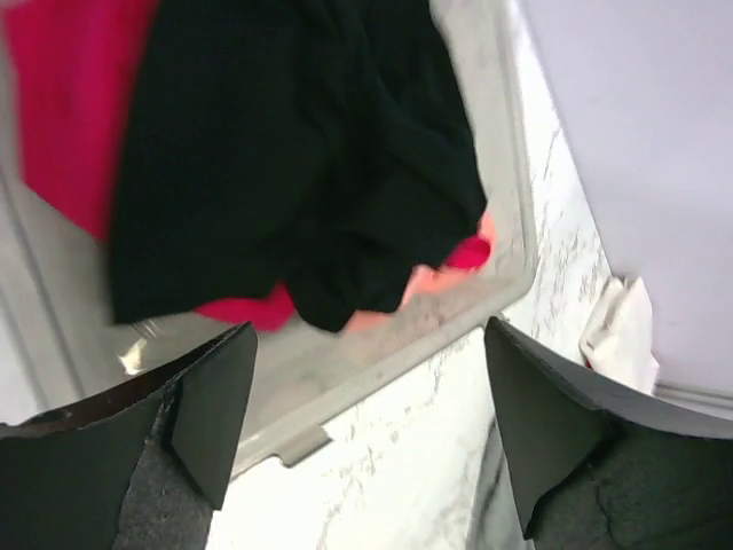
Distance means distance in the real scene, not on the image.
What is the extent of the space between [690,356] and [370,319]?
808 mm

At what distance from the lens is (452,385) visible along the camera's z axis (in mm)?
517

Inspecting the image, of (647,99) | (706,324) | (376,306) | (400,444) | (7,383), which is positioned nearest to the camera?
(7,383)

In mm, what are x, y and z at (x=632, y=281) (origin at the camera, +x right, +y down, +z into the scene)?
(476, 8, 815)

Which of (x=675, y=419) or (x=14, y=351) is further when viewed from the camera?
(x=14, y=351)

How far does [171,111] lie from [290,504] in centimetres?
31.2

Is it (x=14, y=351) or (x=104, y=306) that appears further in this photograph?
(x=104, y=306)

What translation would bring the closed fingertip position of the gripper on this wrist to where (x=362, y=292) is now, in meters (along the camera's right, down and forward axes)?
(-0.005, -0.008, 0.160)

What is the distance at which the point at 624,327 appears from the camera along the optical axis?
771mm

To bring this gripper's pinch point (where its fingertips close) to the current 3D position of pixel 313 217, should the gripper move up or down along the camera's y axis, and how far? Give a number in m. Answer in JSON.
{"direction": "up", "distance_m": 0.056}

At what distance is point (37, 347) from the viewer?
25.1 centimetres

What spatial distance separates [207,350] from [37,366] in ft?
0.663

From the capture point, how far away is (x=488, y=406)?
57.1 centimetres

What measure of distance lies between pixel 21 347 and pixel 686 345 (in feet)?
3.401

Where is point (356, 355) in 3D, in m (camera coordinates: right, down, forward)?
(-0.015, 0.073, 0.415)

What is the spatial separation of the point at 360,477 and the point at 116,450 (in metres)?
0.391

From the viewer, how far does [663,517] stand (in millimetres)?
61

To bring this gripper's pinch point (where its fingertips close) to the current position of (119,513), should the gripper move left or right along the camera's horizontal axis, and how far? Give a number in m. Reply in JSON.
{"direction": "left", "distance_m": 0.039}

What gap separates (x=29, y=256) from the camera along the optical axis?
9.73 inches

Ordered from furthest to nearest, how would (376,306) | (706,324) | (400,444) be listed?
(706,324) → (400,444) → (376,306)

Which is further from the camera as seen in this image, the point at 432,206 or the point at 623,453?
the point at 432,206

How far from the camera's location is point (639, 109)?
0.613m

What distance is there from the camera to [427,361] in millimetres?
486

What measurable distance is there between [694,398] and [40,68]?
3.862 ft

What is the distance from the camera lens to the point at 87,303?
0.267 m

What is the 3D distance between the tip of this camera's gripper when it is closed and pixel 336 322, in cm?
17.6

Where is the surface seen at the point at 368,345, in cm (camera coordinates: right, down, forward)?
(-0.4, 6.4, 42.4)
